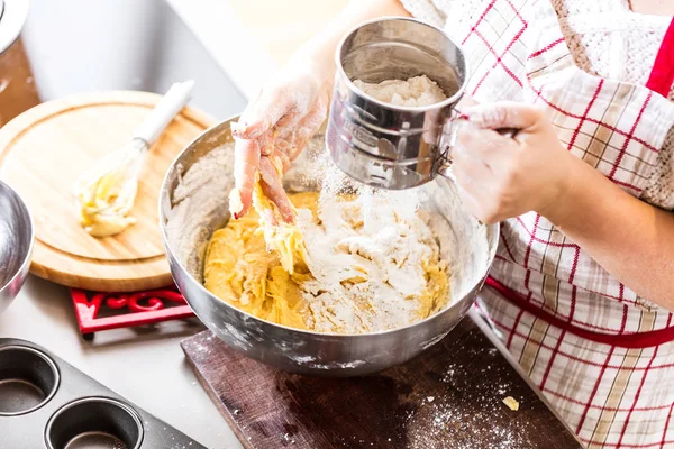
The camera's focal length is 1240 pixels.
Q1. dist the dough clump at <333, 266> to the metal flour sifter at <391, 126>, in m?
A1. Approximately 0.235 m

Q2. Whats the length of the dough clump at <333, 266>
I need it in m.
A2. Approximately 0.203 m

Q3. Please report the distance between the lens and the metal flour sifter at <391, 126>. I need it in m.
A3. Approximately 0.834 m

